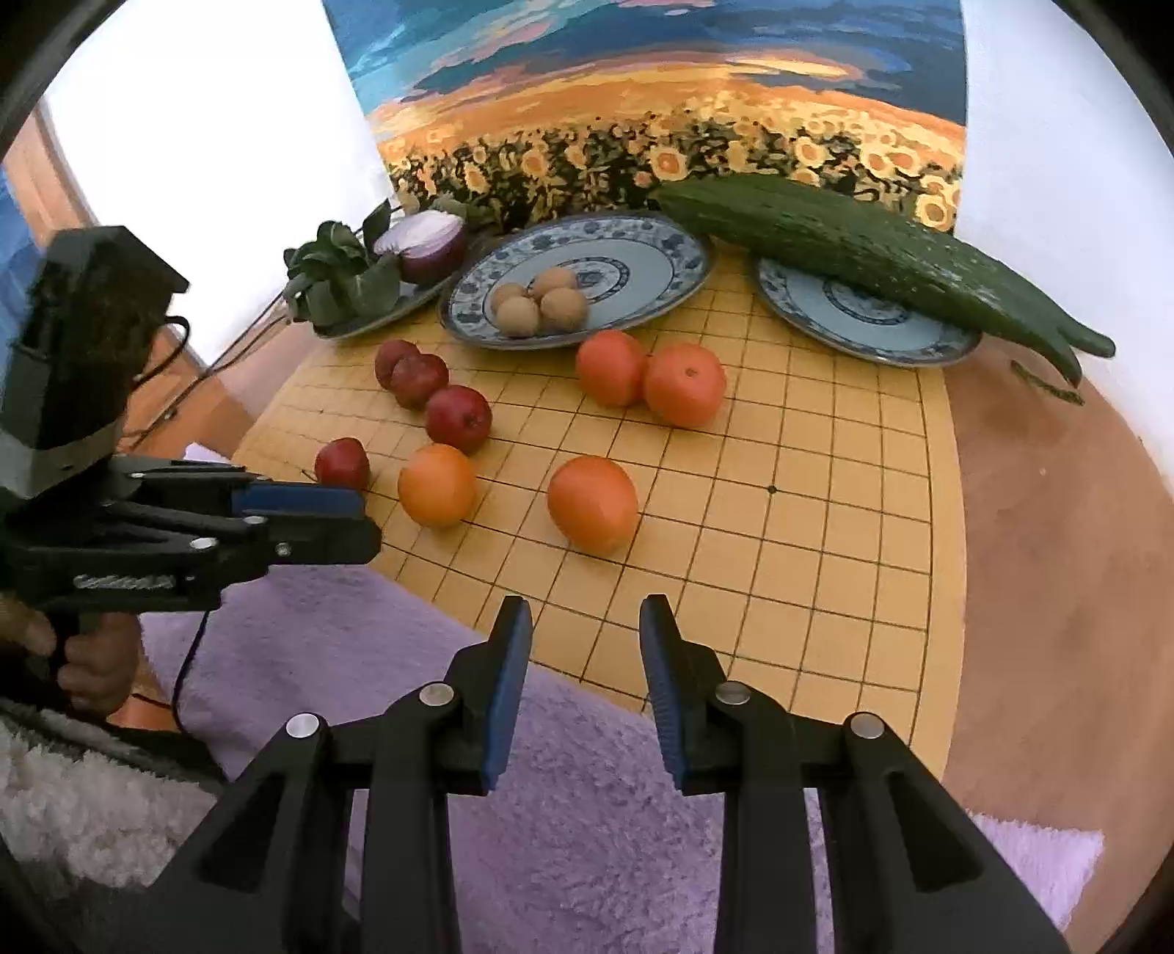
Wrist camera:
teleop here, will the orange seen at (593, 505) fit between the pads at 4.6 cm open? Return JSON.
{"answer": true}
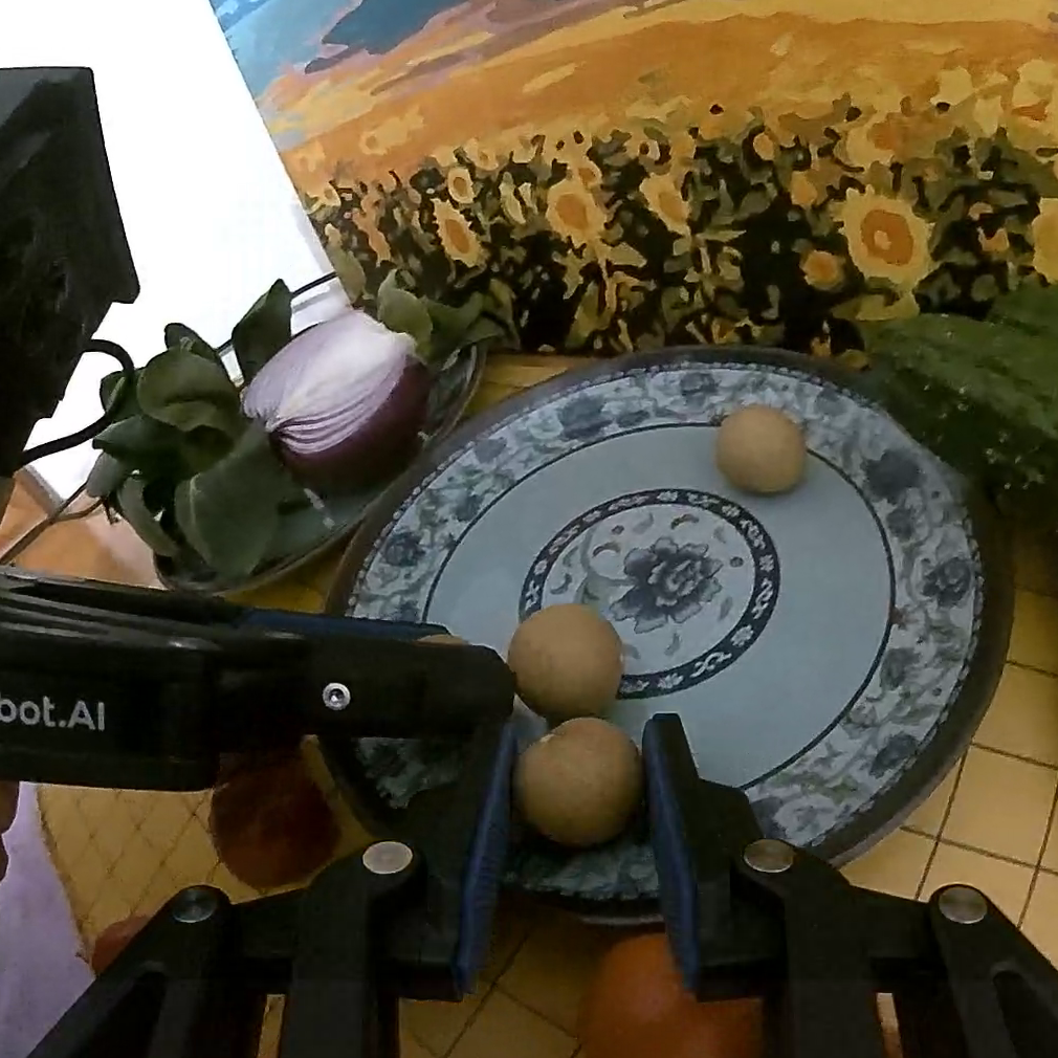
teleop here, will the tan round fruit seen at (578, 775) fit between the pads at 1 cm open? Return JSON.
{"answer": false}
